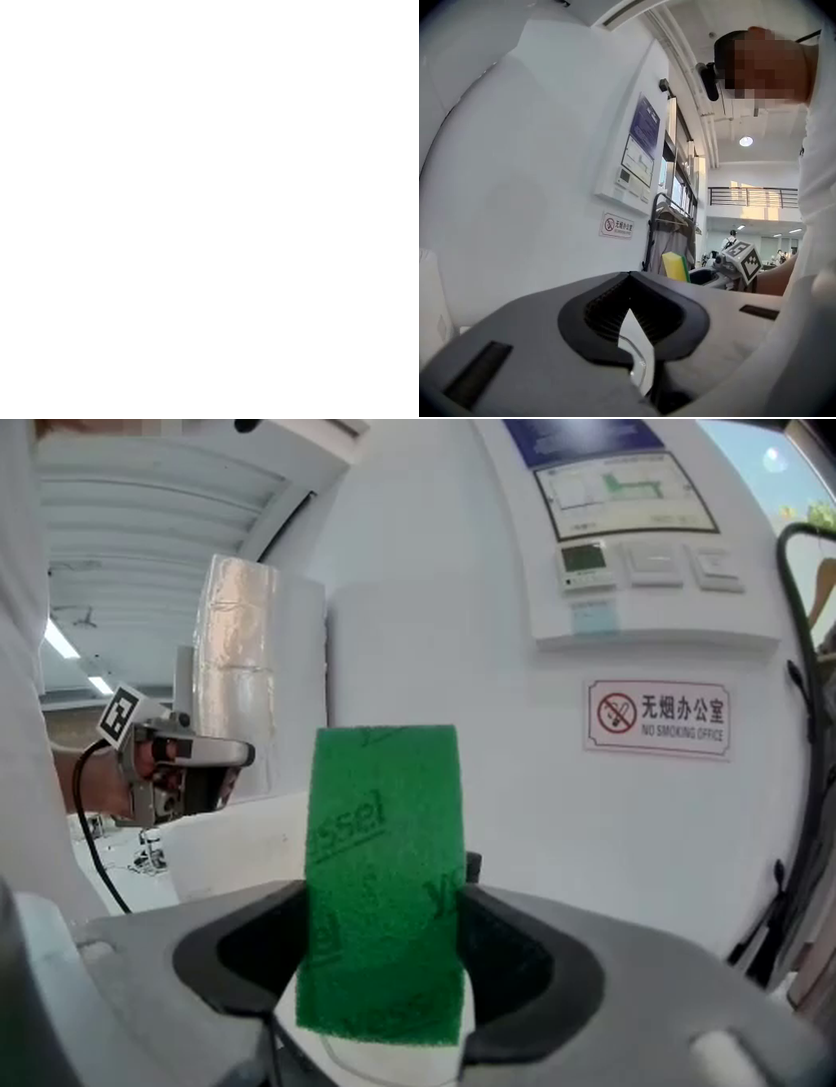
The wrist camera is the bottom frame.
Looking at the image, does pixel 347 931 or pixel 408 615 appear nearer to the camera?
pixel 347 931

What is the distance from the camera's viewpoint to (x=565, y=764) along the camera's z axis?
0.405m

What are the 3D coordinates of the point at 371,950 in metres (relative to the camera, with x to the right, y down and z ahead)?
(-0.016, 0.078, 0.077)

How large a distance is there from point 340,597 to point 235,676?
0.452 metres

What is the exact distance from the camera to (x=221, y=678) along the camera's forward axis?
0.462m

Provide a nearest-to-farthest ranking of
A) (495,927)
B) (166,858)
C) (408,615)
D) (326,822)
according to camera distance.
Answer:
(495,927) < (326,822) < (166,858) < (408,615)

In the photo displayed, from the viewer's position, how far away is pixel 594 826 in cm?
37.3

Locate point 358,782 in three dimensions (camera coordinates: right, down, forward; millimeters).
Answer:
(-25, 12, 100)

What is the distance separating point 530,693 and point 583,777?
17.6 centimetres

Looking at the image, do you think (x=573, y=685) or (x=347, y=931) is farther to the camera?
(x=573, y=685)

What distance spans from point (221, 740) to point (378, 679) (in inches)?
19.59

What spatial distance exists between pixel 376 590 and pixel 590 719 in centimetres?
63.5

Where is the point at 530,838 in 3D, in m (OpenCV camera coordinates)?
(0.223, 0.165, 0.442)

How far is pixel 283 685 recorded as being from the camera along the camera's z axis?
0.600 metres

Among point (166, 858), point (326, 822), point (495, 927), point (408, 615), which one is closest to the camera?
point (495, 927)

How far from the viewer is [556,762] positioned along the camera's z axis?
415mm

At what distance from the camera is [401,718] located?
60.5 cm

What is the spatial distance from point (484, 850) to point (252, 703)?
666 mm

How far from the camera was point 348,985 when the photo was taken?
7.0 cm

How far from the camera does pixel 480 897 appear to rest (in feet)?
0.258

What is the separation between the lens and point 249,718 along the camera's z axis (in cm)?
52.7

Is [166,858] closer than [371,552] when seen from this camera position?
Yes

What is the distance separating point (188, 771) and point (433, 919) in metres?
0.293
